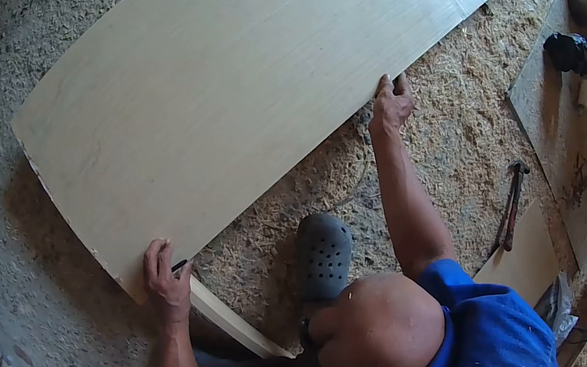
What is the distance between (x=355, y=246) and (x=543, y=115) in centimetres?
82.8

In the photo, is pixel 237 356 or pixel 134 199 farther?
pixel 237 356

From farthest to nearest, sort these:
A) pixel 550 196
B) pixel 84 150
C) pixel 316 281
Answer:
pixel 550 196 > pixel 316 281 > pixel 84 150

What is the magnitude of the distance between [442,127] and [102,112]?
2.499 ft

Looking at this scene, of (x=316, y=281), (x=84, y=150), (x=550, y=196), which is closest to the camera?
(x=84, y=150)

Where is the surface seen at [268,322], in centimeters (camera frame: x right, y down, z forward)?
(-6.7, 33.8, 66.1)

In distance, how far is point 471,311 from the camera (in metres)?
0.219

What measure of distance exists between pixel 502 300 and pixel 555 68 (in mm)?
1094

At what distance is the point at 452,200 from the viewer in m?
0.683

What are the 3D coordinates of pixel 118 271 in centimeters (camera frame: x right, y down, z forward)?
(-34.7, 17.9, 49.1)

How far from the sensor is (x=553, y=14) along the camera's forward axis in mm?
735

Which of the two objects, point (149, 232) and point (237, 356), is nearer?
point (149, 232)

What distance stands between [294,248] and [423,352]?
1.480ft

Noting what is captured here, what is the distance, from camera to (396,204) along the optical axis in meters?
0.448

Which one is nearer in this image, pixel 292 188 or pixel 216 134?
pixel 216 134

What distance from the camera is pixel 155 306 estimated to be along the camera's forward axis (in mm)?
442

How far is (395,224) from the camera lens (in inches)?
17.59

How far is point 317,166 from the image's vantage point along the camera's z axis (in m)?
0.624

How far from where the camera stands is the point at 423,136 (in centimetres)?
65.5

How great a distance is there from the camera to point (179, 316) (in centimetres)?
45.6

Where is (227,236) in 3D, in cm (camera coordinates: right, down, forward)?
(-14.3, 11.4, 62.1)

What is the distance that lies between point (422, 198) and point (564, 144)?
93.9cm

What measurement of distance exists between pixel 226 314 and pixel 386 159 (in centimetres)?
44.3
